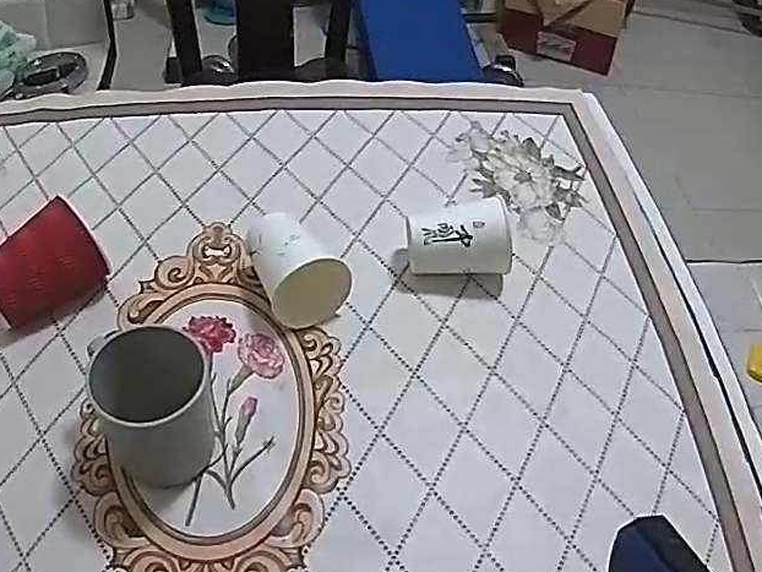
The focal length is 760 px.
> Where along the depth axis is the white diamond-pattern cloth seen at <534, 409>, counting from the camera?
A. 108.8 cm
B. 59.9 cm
B
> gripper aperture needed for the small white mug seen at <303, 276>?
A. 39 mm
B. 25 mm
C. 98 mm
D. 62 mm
D
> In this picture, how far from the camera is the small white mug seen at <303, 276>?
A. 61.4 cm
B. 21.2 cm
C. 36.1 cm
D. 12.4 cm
A
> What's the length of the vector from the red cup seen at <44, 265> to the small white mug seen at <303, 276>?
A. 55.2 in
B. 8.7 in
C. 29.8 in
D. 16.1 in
B
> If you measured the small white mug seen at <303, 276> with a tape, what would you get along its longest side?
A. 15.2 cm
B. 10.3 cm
B
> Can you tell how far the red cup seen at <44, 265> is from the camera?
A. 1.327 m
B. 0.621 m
B
